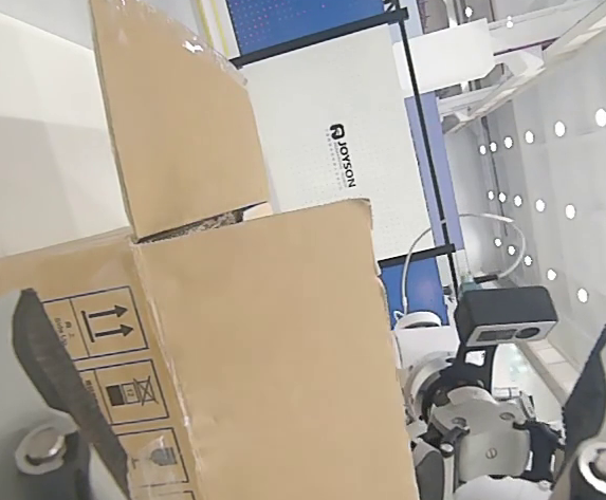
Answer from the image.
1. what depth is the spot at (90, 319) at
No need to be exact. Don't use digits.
Twenty-five centimetres
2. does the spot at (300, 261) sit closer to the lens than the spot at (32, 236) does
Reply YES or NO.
YES
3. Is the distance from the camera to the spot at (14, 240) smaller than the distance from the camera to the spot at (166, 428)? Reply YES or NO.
NO
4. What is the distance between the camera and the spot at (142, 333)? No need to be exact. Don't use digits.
Twenty-five centimetres
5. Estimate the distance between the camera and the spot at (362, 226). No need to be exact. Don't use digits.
Twenty-seven centimetres
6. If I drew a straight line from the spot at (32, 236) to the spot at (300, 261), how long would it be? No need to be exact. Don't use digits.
Twenty-six centimetres
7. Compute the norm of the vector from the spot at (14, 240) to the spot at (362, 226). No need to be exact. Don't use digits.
Twenty-seven centimetres
